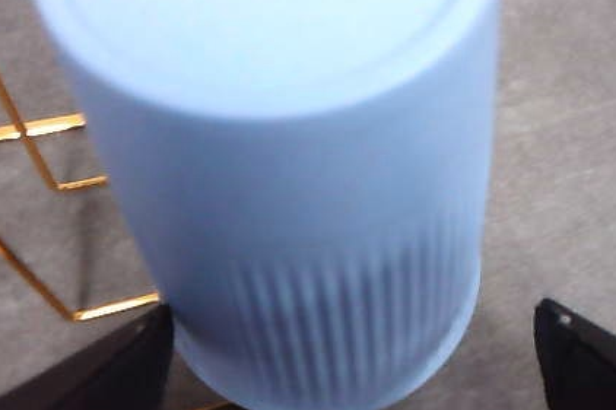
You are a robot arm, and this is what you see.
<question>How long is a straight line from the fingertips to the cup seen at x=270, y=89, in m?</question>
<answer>0.071</answer>
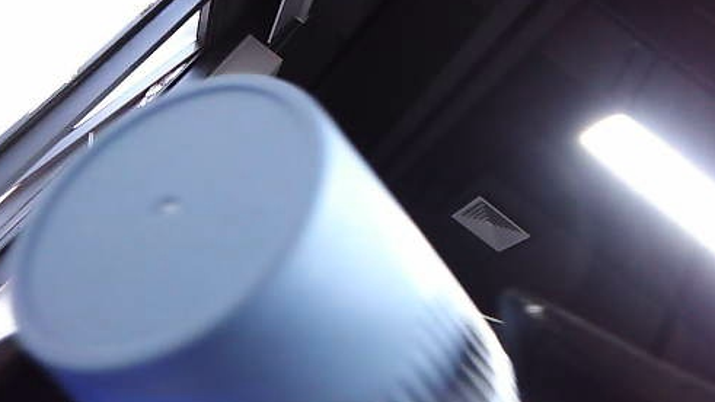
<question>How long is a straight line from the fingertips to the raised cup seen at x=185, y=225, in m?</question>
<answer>0.051</answer>
